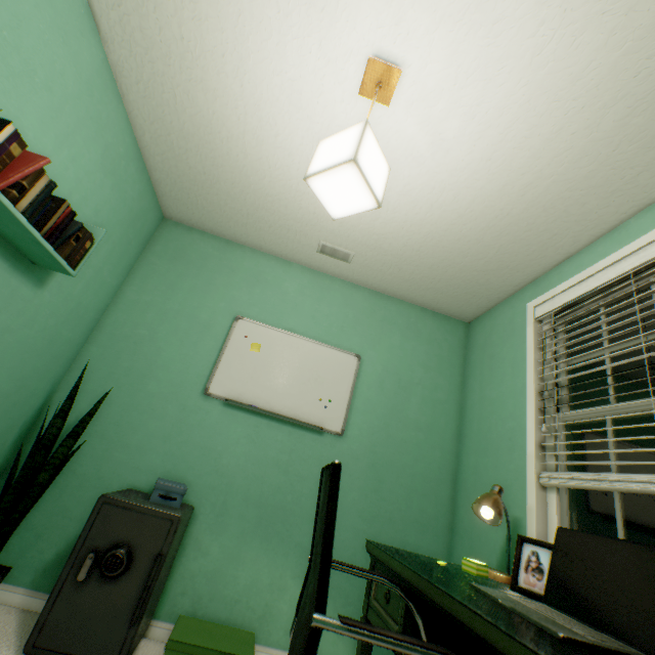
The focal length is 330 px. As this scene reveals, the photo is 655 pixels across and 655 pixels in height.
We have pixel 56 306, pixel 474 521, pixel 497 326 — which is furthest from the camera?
pixel 497 326

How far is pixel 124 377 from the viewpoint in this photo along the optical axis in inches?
85.2

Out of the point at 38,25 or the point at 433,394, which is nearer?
the point at 38,25

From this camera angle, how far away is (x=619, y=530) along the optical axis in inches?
53.1

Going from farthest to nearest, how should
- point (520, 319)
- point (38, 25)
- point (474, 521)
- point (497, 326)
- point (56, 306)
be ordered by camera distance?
point (497, 326) > point (520, 319) > point (474, 521) > point (56, 306) > point (38, 25)

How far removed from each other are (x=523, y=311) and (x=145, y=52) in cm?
259

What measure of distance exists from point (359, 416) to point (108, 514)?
154 centimetres

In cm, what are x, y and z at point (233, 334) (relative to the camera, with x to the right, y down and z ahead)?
(-69, 5, 241)

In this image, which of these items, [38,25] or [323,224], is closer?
[38,25]

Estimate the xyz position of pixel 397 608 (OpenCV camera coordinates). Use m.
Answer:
(0.26, 1.04, 1.22)

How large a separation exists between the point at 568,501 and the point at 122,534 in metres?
2.14

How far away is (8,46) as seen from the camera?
1.18m

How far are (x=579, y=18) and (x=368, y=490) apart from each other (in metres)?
2.47

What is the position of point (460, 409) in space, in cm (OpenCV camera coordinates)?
(104, 65, 257)

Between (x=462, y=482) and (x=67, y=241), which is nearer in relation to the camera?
(x=67, y=241)

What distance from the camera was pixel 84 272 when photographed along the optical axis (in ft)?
6.42

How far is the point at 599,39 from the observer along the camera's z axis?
1123 millimetres

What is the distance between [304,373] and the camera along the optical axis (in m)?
2.41

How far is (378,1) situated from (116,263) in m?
2.07

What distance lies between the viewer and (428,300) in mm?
2752

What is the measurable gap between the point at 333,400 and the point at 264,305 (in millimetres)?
903

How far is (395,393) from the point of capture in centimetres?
251

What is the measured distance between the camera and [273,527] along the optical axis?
6.63 feet
